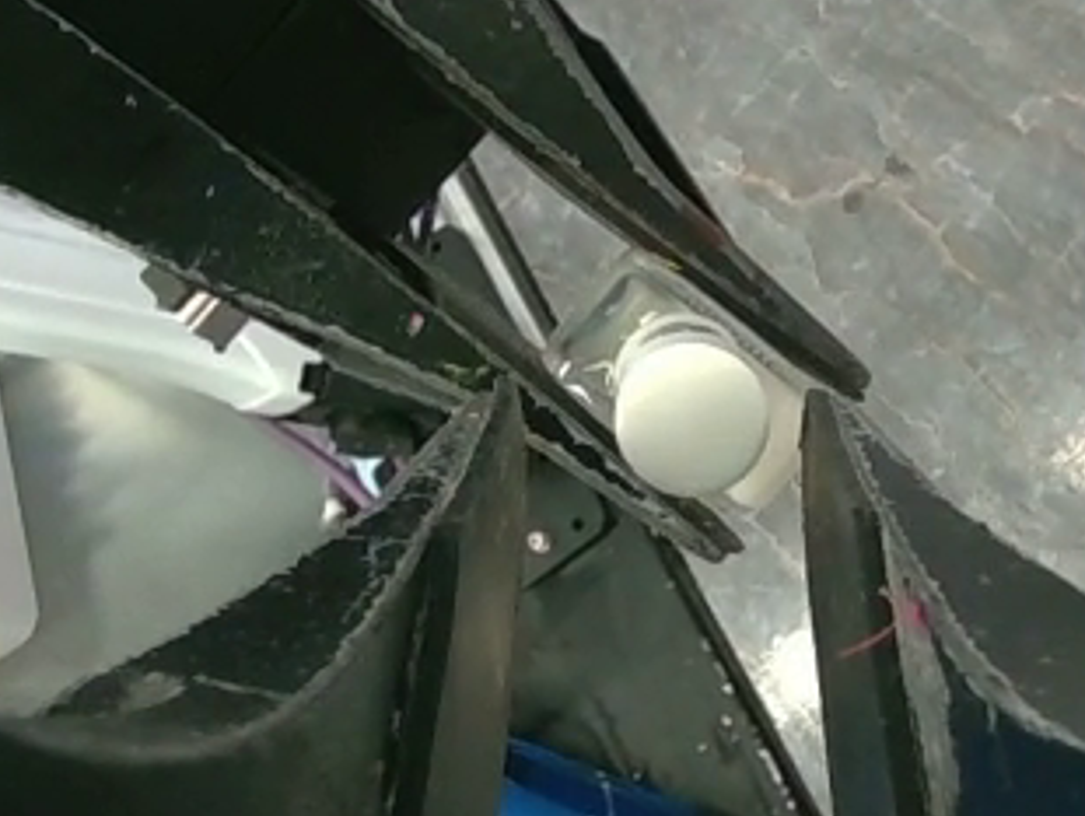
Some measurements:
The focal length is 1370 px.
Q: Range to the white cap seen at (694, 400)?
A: 14.1 centimeters
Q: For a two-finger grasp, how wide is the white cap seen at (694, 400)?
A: 1.6 centimeters
